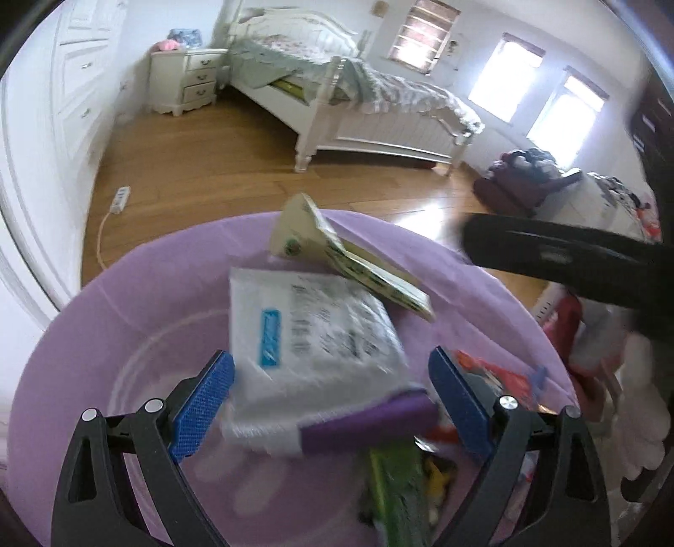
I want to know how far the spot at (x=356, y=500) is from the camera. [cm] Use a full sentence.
In this image, the depth of the spot at (x=356, y=500) is roughly 10.6 cm.
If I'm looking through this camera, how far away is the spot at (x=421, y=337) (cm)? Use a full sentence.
The distance from the camera to the spot at (x=421, y=337) is 19.5 cm.
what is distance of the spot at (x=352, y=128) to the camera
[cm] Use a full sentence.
Measured from the camera, the spot at (x=352, y=128) is 135.3 cm away.
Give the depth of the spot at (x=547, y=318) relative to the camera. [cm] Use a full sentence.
The distance between the lens and the spot at (x=547, y=318) is 62.6 cm.
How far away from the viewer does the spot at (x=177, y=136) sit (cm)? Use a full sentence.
The photo places the spot at (x=177, y=136) at a depth of 133.9 cm.
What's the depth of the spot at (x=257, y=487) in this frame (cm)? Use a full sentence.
The spot at (x=257, y=487) has a depth from the camera of 9.9 cm.
